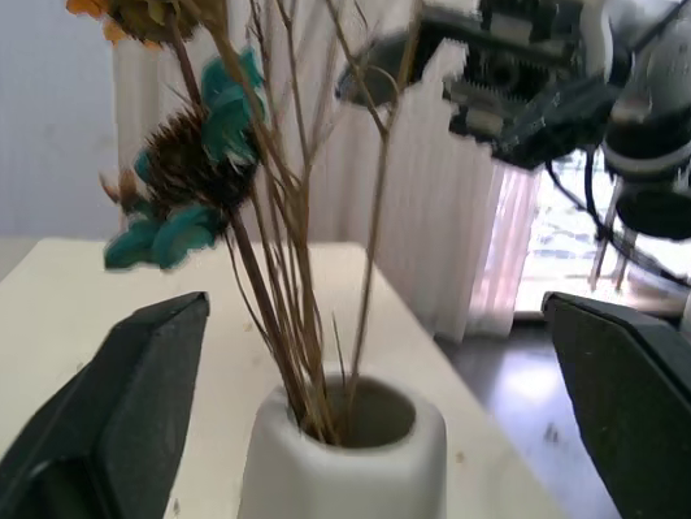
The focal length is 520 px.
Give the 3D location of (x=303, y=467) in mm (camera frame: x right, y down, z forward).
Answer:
(-9, 43, 104)

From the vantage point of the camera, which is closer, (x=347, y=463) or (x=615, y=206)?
(x=347, y=463)

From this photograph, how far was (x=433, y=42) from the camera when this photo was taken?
9.23 inches

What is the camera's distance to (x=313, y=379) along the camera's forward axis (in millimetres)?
124

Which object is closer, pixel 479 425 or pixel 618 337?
pixel 618 337

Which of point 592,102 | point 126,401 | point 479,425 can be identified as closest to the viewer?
point 126,401

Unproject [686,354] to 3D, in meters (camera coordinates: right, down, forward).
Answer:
(0.049, 0.014, 0.073)

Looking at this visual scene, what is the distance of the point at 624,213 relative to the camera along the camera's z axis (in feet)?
1.17

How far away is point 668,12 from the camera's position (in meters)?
0.27

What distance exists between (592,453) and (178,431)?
7.1 cm

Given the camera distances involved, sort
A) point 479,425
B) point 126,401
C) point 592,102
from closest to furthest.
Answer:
point 126,401 → point 592,102 → point 479,425

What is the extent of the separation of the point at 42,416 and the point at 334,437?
7.6 cm

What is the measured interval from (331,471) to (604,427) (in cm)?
5.2

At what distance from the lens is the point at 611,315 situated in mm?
84

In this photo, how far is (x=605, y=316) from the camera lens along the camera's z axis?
0.08 meters

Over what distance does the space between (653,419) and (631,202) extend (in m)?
0.32

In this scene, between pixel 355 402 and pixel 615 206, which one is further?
pixel 615 206

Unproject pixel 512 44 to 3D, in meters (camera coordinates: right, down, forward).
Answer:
(0.068, -0.088, 0.212)

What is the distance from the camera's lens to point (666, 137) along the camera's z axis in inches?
12.44

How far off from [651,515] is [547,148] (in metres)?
0.13

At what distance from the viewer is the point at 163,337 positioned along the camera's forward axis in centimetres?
7.8

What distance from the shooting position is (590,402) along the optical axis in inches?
3.43
